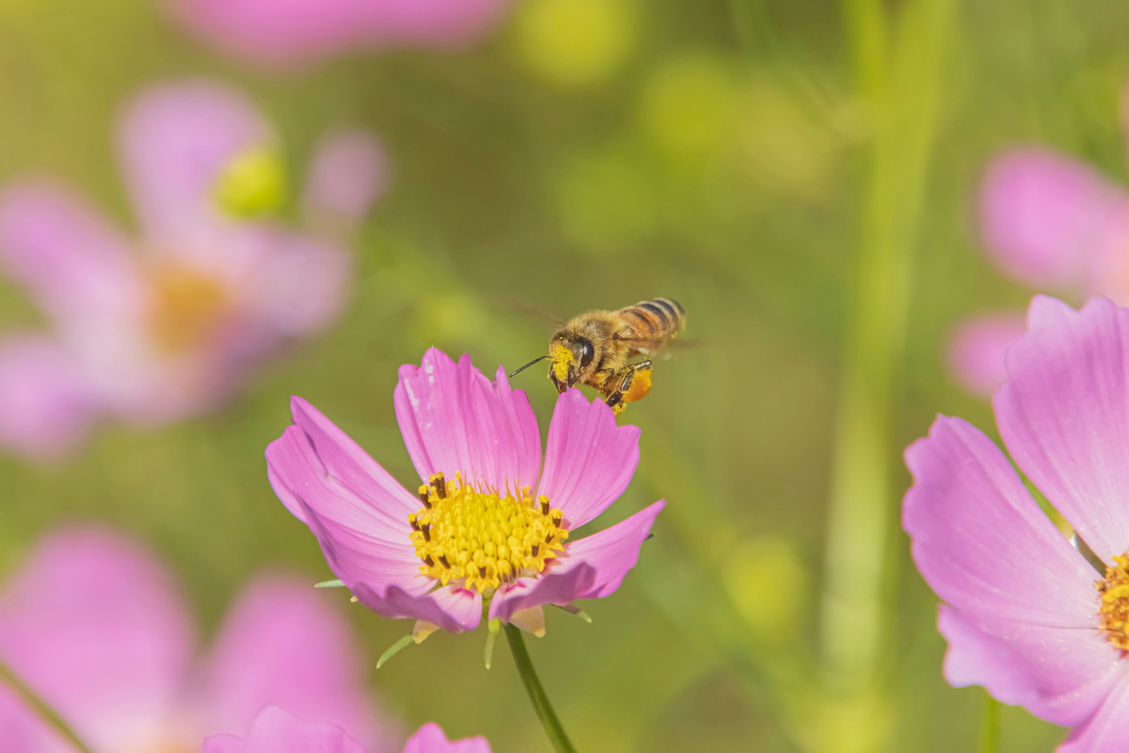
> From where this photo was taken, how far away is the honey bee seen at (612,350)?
About 5.4 inches.
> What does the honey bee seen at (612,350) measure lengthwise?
About 0.6 inches.
